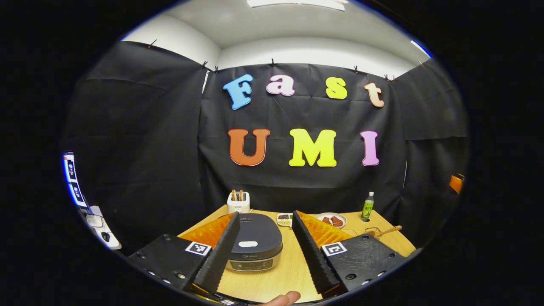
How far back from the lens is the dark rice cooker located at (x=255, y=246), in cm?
27.0 centimeters
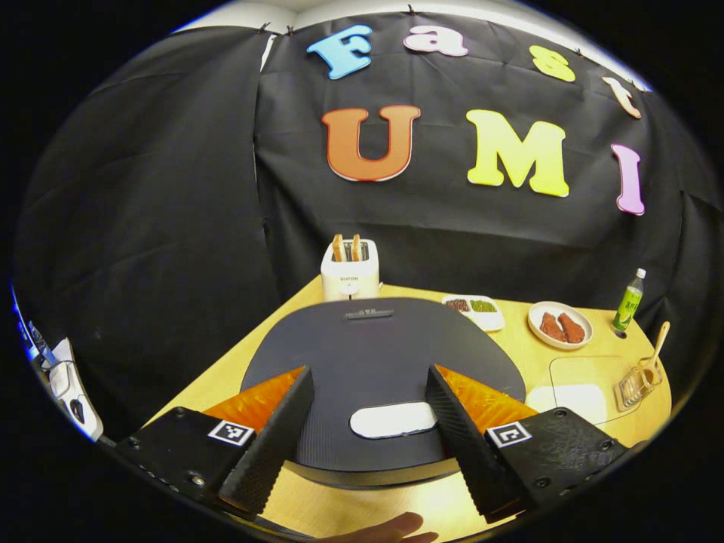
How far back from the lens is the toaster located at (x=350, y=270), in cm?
47.5 centimeters
